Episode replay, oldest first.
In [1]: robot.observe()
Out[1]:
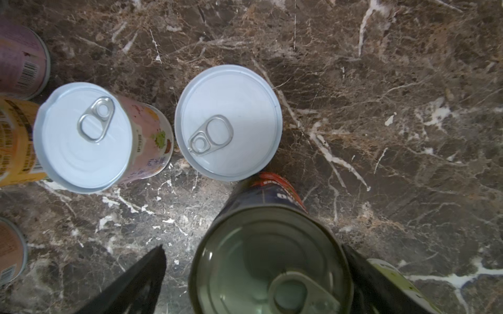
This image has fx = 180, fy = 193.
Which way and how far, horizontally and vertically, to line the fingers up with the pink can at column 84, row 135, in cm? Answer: 12.1 cm to the left, 4.1 cm up
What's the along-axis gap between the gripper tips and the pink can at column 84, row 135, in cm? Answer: approx. 6.1 cm
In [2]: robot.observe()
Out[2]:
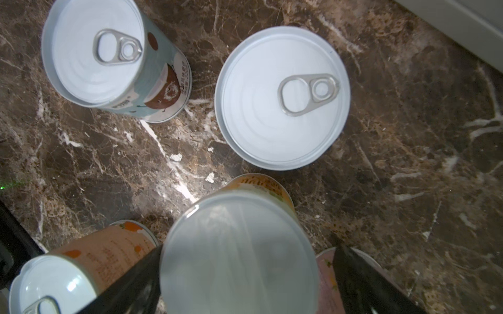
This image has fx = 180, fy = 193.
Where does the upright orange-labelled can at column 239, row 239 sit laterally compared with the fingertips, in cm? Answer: 0.5 cm to the left
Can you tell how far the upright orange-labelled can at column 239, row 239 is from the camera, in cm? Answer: approx. 7.9 cm
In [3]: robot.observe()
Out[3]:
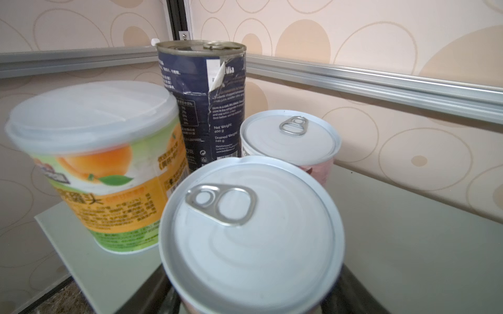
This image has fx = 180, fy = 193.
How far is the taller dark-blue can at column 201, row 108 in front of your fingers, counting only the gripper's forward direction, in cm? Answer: approx. 8.2 cm
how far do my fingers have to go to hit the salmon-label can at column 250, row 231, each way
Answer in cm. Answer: 0.1 cm to the right, 3.2 cm up, 1.3 cm back
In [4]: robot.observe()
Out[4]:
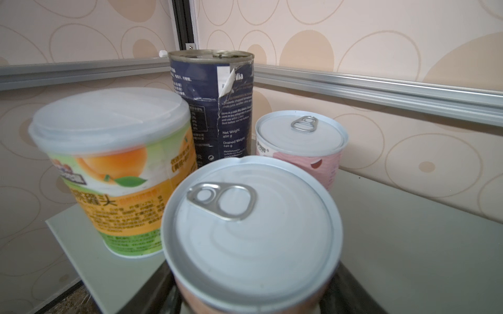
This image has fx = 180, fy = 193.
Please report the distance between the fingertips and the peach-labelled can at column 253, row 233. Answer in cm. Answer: approx. 3.4 cm
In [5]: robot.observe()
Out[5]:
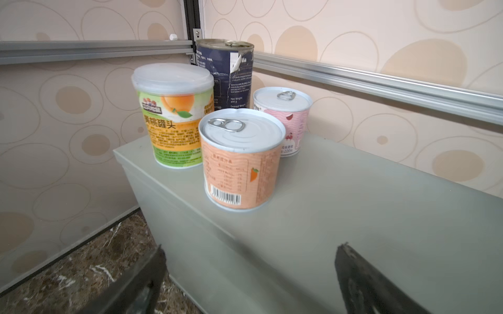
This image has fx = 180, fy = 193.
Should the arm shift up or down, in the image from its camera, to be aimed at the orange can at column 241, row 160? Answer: up
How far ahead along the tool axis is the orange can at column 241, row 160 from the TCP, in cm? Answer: approx. 5.2 cm
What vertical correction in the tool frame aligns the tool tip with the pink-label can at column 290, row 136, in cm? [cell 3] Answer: 3.9 cm up
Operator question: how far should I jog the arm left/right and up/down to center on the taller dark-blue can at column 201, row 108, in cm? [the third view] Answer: 3.8 cm to the left, 5.5 cm up
